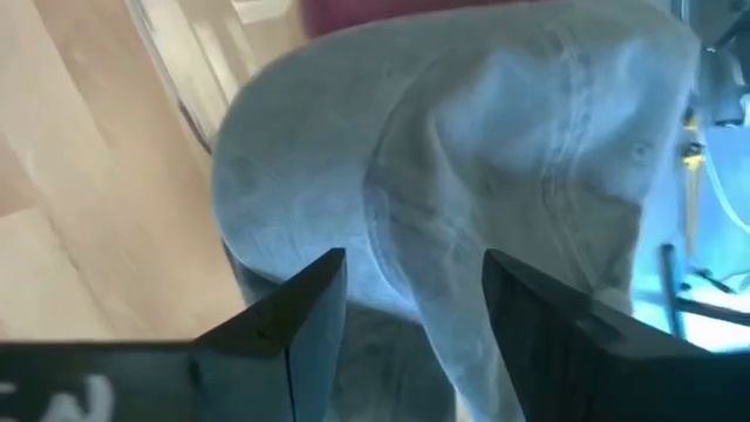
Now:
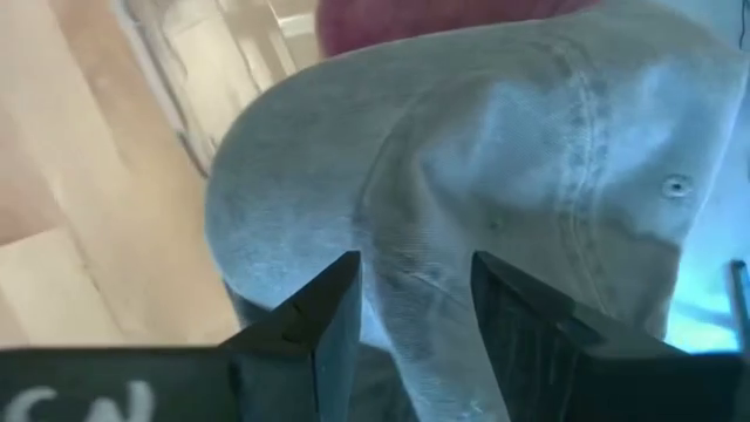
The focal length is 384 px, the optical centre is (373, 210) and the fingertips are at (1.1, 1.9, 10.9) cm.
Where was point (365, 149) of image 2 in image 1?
[374, 114]
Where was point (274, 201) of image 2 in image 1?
[285, 165]
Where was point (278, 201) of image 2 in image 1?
[289, 165]
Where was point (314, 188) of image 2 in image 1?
[326, 149]
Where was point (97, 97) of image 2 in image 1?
[71, 70]
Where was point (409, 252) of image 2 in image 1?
[429, 202]
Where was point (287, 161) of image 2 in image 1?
[293, 128]
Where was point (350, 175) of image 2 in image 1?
[362, 137]
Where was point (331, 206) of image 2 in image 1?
[341, 169]
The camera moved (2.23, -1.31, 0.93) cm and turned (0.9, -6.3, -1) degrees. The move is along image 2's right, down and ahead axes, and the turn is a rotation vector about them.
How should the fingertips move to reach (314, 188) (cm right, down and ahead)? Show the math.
Same point in image 1: (326, 149)
Lens distortion: small
With the camera's turn undone = (326, 149) rotated by (-0.9, 6.3, 1) degrees = (370, 155)
Disparity in x = 370 - 314 = 56 px
Pixels from centre = 370 - 373 = -3 px
Depth = (focal length * move right - pixels from centre * move ahead) / disparity = (384 * 2.23 - (-3) * 0.93) / 56 = (856.32 - (-2.79)) / 56 = 859.11 / 56 = 15.3 cm
Right of the camera = (x - centre x) * depth / focal length = (314 - 373) * 15.3 / 384 = -2.4 cm
Down from the camera = (y - centre y) * depth / focal length = (188 - 210) * 15.3 / 384 = -0.9 cm
From the fingertips = (right, down, depth) - fingertips = (-2.4, -0.9, 15.3) - (1.1, 1.9, 10.9) = (-3.5, -2.8, 4.4) cm
Would closing now pinch that exact spot? no
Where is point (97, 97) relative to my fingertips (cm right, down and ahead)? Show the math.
Same point in image 1: (71, 70)
Lens distortion: small
With the camera's turn undone = (71, 70) rotated by (-0.9, 6.3, 1) degrees = (138, 82)
Disparity in x = 138 - 97 = 41 px
Pixels from centre = 138 - 373 = -235 px
Depth = (focal length * move right - pixels from centre * move ahead) / disparity = (384 * 2.23 - (-235) * 0.93) / 41 = (856.32 - (-218.55)) / 41 = 1074.87 / 41 = 26.2 cm
Right of the camera ≈ -19.1 cm
Down from the camera ≈ -7.9 cm
From the fingertips = (right, down, depth) - fingertips = (-19.1, -7.9, 26.2) - (1.1, 1.9, 10.9) = (-20.2, -9.8, 15.3) cm
Would closing now pinch that exact spot? no
